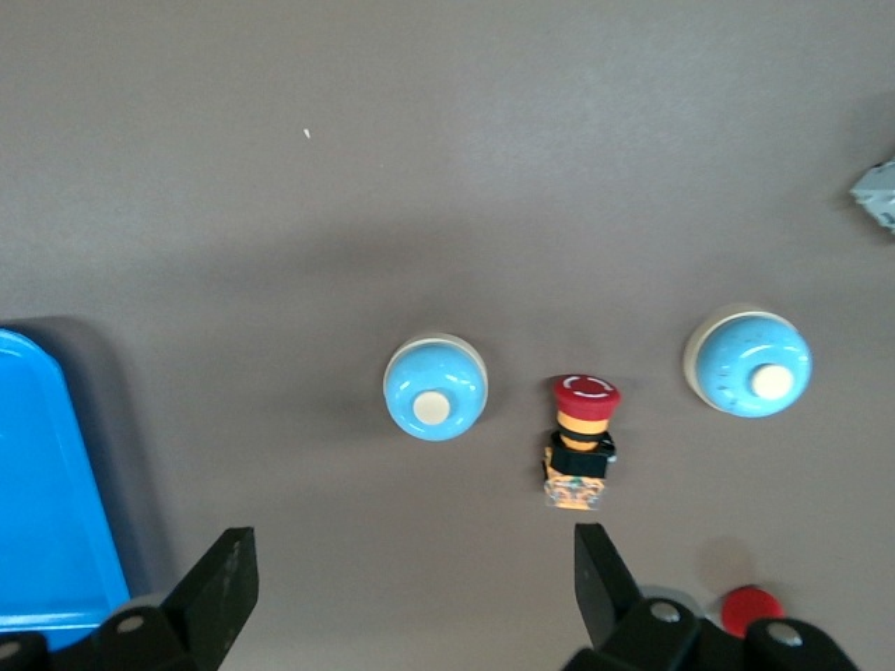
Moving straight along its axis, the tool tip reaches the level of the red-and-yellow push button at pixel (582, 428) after 14.6 centimeters.
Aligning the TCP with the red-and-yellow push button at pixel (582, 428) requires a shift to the right.
